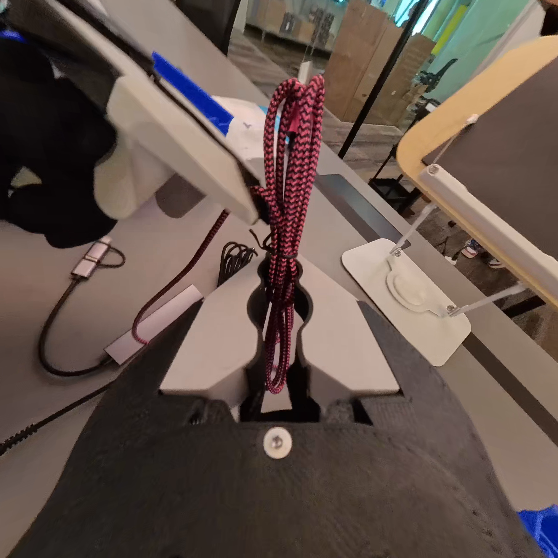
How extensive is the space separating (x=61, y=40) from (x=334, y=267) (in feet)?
1.205

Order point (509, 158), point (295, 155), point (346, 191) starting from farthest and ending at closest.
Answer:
point (346, 191)
point (509, 158)
point (295, 155)

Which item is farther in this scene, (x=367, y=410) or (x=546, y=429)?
(x=546, y=429)

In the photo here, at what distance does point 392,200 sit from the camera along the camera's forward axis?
6.579 feet

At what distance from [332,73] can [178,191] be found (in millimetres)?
3727

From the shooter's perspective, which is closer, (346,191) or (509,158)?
(509,158)

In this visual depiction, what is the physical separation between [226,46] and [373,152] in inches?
84.76

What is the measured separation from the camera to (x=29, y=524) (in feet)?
0.525

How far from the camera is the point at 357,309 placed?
9.1 centimetres

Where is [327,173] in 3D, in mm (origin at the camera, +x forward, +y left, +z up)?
(588, -121, 261)

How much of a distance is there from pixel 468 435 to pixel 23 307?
0.334 m

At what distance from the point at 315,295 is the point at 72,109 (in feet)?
0.410

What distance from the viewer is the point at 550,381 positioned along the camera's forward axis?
1.334 feet

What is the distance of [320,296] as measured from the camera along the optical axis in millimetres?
98

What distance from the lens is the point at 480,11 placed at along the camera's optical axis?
130.17 inches

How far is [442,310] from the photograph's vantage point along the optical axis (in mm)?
413

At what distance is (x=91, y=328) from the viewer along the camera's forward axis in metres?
0.237

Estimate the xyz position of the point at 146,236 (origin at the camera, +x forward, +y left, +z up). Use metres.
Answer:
(0.317, 0.175, 0.056)

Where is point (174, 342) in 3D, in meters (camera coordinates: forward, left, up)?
(0.077, 0.033, -0.020)

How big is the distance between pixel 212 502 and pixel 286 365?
0.331 feet

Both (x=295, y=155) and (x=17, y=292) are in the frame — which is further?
(x=17, y=292)

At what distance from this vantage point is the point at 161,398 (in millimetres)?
62

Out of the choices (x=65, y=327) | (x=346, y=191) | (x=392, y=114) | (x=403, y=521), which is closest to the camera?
(x=403, y=521)
